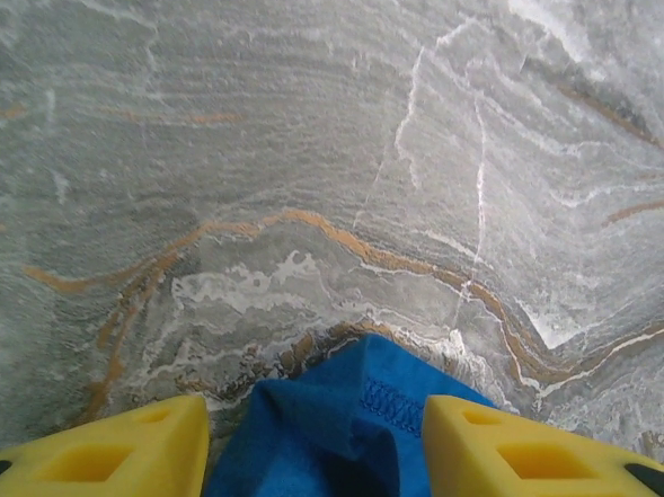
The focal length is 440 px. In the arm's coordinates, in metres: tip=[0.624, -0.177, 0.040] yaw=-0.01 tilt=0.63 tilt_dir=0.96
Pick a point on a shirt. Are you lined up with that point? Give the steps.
Shirt: pixel (320, 468)
Spot straight below the gripper: (315, 420)
Offset right in the image ≈ 0.003 m
Offset up in the image ≈ -0.012 m
Image right, in the arm's axes = (cos(yaw), sin(yaw)) = (cos(-0.01), sin(-0.01)) = (1.000, -0.010)
Image up, in the arm's axes = (-sin(yaw), cos(yaw)) = (0.010, 1.000)
Move = offset right × image right + offset up × image up = 0.003 × (1.000, -0.010) + (-0.012) × (0.010, 1.000) = (0.003, -0.012) m
New position = tip + move = (0.624, -0.177) + (0.003, -0.012) = (0.627, -0.189) m
Distance to move = √(0.003² + (-0.012)²) = 0.012 m
Lined up (within 0.02 m)? 0.012 < 0.02, so yes
